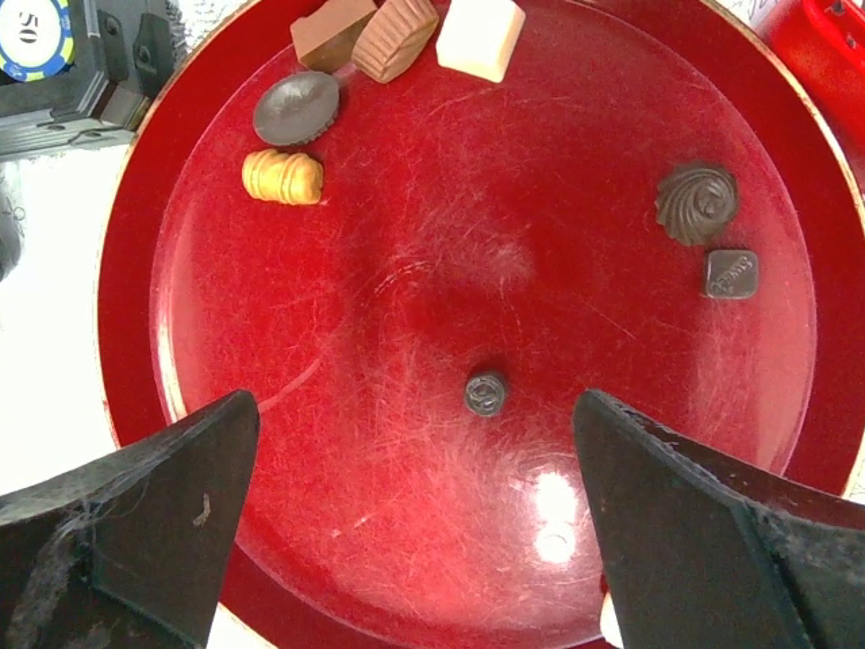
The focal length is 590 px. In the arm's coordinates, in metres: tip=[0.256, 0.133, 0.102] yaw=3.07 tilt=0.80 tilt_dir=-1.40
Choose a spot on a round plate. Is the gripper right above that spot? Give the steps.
Round plate: pixel (481, 257)
Going straight down, the gripper lands at: (474, 352)
Error right in the image ≈ 0.003 m
Error up in the image ≈ 0.038 m
Image right, in the arm's axes = (cos(yaw), sin(yaw)) = (cos(3.07), sin(3.07)) = (-0.997, 0.072)
Image up, in the arm's axes = (-sin(yaw), cos(yaw)) = (-0.072, -0.997)
Move = error right · image right + error up · image up = 0.003 · (-0.997, 0.072) + 0.038 · (-0.072, -0.997) = (-0.006, -0.038) m
Target = tip + move = (0.256, 0.133) + (-0.006, -0.038) = (0.250, 0.095) m
Length of the move = √((-0.006)² + (-0.038)²) = 0.038 m
Lined up (within 0.02 m)? 0.038 ≥ 0.02, so no
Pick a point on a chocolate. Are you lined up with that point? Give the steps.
Chocolate: pixel (402, 26)
Going straight down, the gripper lands at: (474, 352)
Error right in the image ≈ -0.023 m
Error up in the image ≈ 0.123 m
Image right, in the arm's axes = (cos(yaw), sin(yaw)) = (cos(3.07), sin(3.07)) = (-0.997, 0.072)
Image up, in the arm's axes = (-sin(yaw), cos(yaw)) = (-0.072, -0.997)
Move = error right · image right + error up · image up = -0.023 · (-0.997, 0.072) + 0.123 · (-0.072, -0.997) = (0.014, -0.124) m
Target = tip + move = (0.256, 0.133) + (0.014, -0.124) = (0.270, 0.009) m
Length of the move = √(0.014² + (-0.124)²) = 0.125 m
Lined up (within 0.02 m)? 0.125 ≥ 0.02, so no
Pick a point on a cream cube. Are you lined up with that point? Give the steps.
Cream cube: pixel (481, 27)
Going straight down, the gripper lands at: (474, 352)
Error right in the image ≈ 0.005 m
Error up in the image ≈ 0.122 m
Image right, in the arm's axes = (cos(yaw), sin(yaw)) = (cos(3.07), sin(3.07)) = (-0.997, 0.072)
Image up, in the arm's axes = (-sin(yaw), cos(yaw)) = (-0.072, -0.997)
Move = error right · image right + error up · image up = 0.005 · (-0.997, 0.072) + 0.122 · (-0.072, -0.997) = (-0.014, -0.121) m
Target = tip + move = (0.256, 0.133) + (-0.014, -0.121) = (0.242, 0.012) m
Length of the move = √((-0.014)² + (-0.121)²) = 0.122 m
Lined up (within 0.02 m)? 0.122 ≥ 0.02, so no
